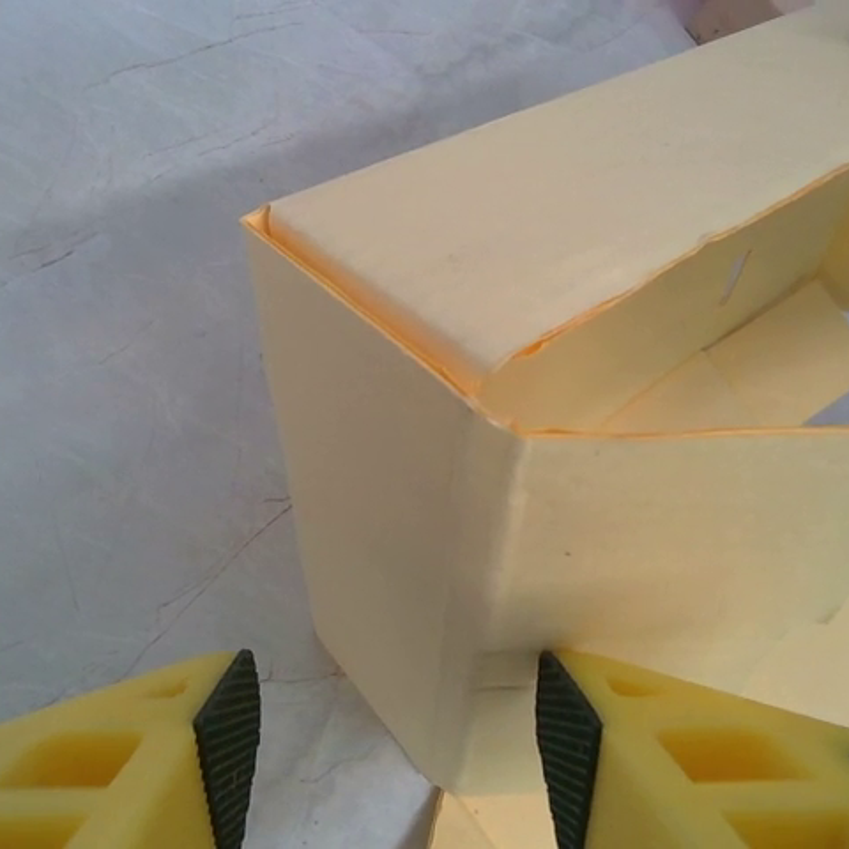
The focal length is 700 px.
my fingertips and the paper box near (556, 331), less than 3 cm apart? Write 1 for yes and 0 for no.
0
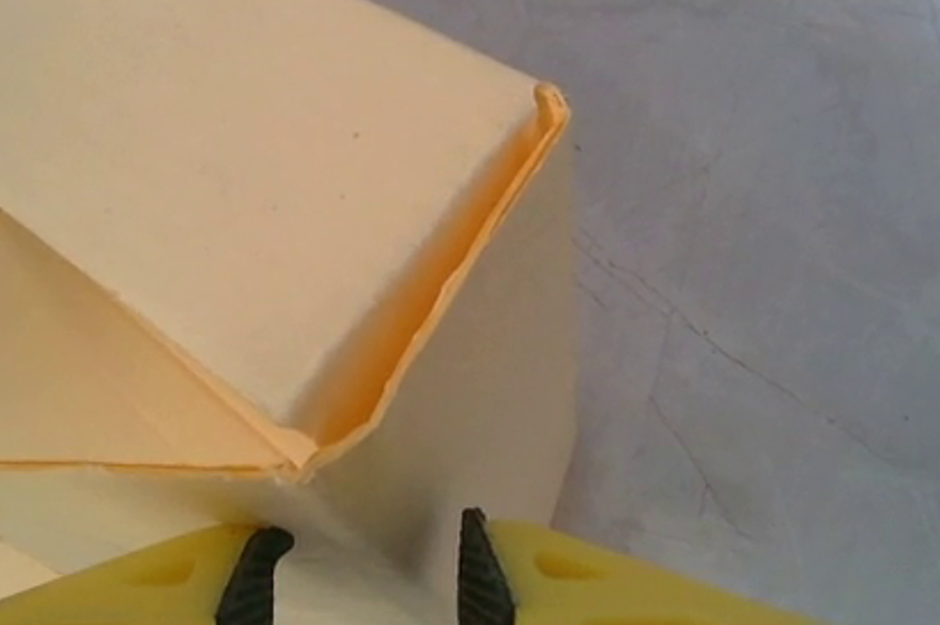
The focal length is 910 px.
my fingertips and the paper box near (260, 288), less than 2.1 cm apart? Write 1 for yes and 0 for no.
0
